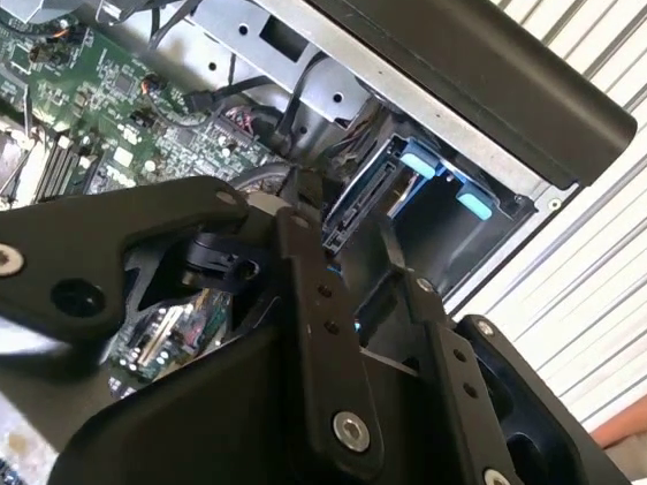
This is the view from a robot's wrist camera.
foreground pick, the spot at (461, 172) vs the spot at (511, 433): spot at (511, 433)
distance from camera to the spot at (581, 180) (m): 0.18
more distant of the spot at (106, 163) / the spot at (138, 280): spot at (106, 163)
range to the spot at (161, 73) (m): 0.34
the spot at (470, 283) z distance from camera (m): 0.21
